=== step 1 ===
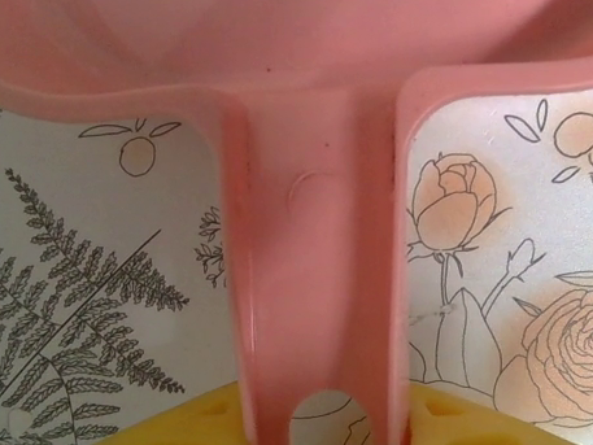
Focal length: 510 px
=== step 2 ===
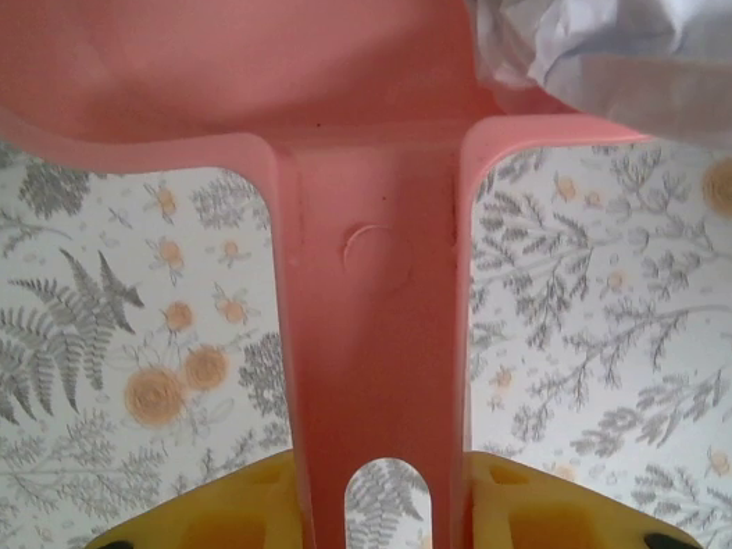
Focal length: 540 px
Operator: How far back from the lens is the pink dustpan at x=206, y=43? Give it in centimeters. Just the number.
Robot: 10.6
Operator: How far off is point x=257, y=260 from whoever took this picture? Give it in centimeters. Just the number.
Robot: 36.6
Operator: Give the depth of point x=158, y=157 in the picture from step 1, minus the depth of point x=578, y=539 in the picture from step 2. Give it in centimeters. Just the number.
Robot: 3.7
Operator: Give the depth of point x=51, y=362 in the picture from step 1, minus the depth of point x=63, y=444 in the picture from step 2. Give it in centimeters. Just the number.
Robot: -25.8
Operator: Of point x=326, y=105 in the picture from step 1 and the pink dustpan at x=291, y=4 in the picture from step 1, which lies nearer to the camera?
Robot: point x=326, y=105 in the picture from step 1
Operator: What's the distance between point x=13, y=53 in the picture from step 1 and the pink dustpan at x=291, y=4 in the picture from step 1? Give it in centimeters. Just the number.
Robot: 5.1
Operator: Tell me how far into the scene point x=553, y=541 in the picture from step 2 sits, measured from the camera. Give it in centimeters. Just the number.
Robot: 7.2
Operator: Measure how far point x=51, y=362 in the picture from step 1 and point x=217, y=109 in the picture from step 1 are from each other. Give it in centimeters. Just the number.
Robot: 8.3
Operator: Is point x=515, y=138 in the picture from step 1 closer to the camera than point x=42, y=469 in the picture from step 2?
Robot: yes
